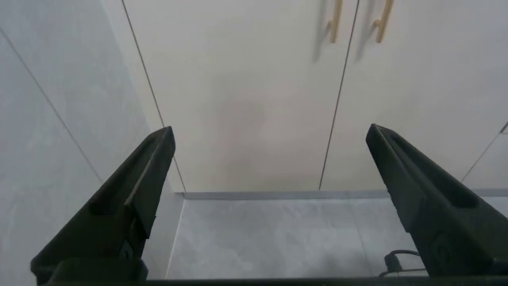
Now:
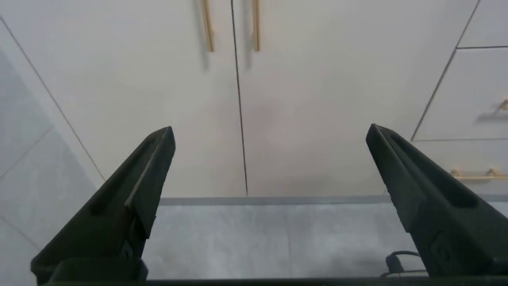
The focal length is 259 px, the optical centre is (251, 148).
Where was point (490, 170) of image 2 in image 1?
out of view
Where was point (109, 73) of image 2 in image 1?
[218, 64]
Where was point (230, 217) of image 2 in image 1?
[293, 210]
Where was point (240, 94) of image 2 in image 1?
[342, 85]
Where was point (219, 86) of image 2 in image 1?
[324, 78]
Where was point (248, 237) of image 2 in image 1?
[315, 229]
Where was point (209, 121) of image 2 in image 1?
[304, 112]
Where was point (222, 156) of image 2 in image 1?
[305, 149]
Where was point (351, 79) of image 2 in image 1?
[451, 71]
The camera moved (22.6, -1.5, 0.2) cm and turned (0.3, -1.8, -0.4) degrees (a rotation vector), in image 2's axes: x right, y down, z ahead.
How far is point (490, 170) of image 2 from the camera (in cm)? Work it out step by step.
In image 1: out of view, so can't triangulate
Depth by eye ≈ 67.2 cm
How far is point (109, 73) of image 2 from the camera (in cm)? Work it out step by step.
In image 1: (218, 64)
Lens distortion: small
Corrected for the turn = (218, 64) rotated by (-0.3, 1.8, 0.4) degrees = (227, 66)
Disparity in x = 227 − 109 = 118 px
Pixels from centre = 227 − 251 = -24 px
Depth = (focal length × move right − pixels from centre × move ahead) ÷ disparity = (259 × 22.6 − (-24) × 0.2) ÷ 118 = (5853.4 − (-4.8)) ÷ 118 = 5858.2 ÷ 118 = 49.6 cm
